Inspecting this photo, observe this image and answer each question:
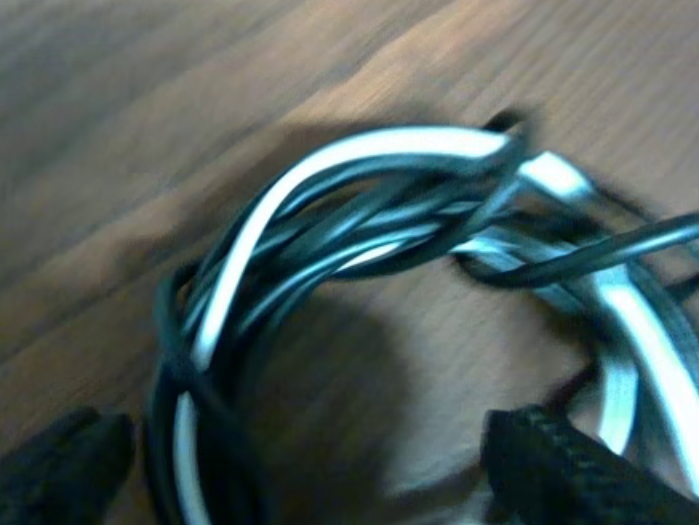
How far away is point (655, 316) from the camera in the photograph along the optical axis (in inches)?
4.30

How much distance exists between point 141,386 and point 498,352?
85 millimetres

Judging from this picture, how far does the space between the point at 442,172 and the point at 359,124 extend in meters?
0.05

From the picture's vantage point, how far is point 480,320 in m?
0.13

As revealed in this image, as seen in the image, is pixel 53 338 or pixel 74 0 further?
pixel 74 0

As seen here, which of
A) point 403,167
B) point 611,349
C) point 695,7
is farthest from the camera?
point 695,7

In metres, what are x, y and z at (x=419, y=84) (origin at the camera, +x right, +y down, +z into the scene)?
(0.019, -0.050, 0.146)

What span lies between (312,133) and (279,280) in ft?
0.18

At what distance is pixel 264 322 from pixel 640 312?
0.245 feet

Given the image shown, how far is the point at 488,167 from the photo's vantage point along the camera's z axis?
0.333 feet

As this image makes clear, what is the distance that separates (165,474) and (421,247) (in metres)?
0.06

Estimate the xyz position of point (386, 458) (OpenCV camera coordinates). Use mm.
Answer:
(8, 44, 119)

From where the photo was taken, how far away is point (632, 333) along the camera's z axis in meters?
0.11

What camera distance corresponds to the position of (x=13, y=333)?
0.11m

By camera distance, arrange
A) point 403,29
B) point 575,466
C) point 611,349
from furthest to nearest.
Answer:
point 403,29 > point 611,349 > point 575,466

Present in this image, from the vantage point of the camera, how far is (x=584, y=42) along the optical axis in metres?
0.16

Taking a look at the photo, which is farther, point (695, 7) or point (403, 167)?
point (695, 7)

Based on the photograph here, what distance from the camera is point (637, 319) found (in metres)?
0.11

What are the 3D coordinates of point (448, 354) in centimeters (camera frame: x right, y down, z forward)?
(2.4, 2.2, 12.9)

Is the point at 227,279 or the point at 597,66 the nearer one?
the point at 227,279

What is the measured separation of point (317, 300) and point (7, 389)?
71mm

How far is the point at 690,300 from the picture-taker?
146 millimetres

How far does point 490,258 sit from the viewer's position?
0.382ft
